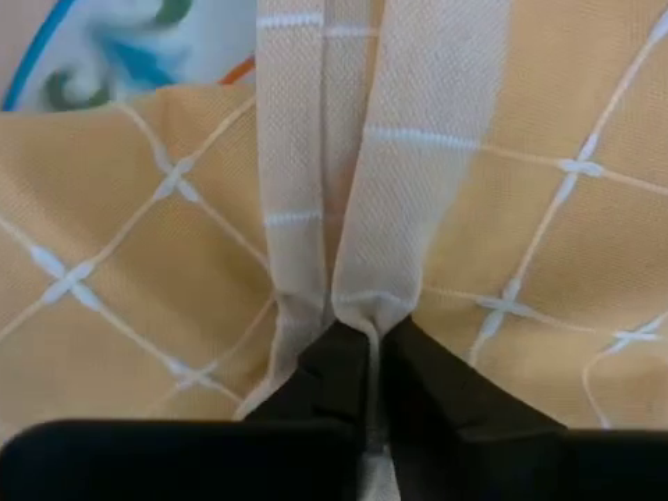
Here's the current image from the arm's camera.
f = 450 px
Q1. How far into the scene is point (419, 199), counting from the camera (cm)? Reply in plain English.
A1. From the viewpoint of this photo, point (419, 199) is 9.3 cm away.

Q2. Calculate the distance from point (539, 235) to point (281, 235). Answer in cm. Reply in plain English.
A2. distance from point (539, 235) to point (281, 235) is roughly 5.8 cm

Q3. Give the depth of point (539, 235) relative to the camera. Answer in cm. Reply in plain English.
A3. Point (539, 235) sits 10.4 cm from the camera.

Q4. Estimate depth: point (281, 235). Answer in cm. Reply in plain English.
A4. From the viewpoint of this photo, point (281, 235) is 9.5 cm away.

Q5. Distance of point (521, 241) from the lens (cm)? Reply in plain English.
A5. Point (521, 241) is at a depth of 10.4 cm.

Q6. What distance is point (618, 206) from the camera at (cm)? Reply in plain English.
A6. The camera is separated from point (618, 206) by 10.3 cm.

